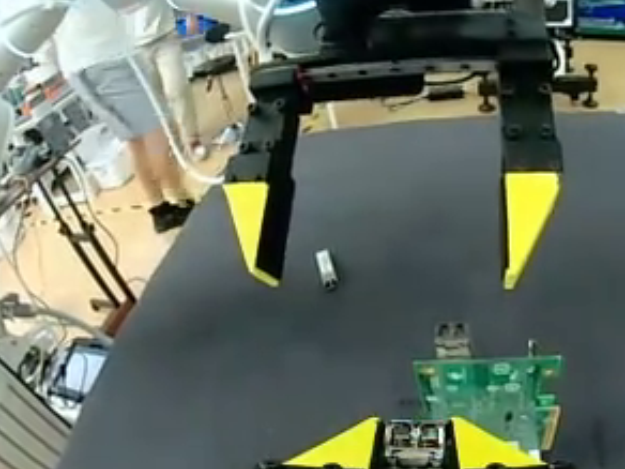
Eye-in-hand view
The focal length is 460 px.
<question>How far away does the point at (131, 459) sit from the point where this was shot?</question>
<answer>Around 36.8 centimetres.</answer>
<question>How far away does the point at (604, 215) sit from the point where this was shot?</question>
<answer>Around 41.0 centimetres.</answer>
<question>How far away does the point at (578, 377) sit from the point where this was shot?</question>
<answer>Around 28.8 centimetres.</answer>
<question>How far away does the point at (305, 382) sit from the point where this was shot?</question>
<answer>Around 37.9 centimetres.</answer>
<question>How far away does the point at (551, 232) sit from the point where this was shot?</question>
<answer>Around 41.8 centimetres.</answer>
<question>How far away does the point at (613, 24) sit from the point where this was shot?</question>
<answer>Around 285.4 centimetres.</answer>
